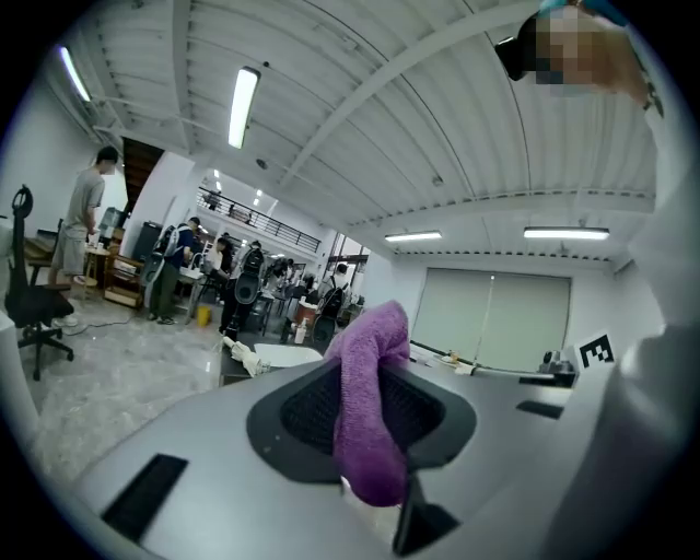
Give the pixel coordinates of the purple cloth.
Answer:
(364, 411)

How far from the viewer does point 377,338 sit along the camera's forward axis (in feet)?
0.314

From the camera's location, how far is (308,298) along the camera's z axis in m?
3.644

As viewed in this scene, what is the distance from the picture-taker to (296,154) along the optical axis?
199.1 cm

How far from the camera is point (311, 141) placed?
5.013 feet

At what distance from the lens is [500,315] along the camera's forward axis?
2.800 m

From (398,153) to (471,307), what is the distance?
11.477ft

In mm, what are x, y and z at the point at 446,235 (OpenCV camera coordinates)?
(1947, -913, 3110)

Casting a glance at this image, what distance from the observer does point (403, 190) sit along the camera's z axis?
225.6 centimetres

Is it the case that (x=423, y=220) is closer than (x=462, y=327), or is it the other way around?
(x=423, y=220)

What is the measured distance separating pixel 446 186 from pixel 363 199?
1421mm

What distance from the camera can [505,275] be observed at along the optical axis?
2894 millimetres

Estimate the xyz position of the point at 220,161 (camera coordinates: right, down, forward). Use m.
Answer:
(-2.342, -2.101, 2.090)

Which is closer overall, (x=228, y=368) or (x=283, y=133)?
(x=228, y=368)

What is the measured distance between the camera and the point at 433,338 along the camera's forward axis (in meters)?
3.788

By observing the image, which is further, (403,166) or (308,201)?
(308,201)

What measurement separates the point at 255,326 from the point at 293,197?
266.7 centimetres

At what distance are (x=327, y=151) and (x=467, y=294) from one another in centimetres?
400.9
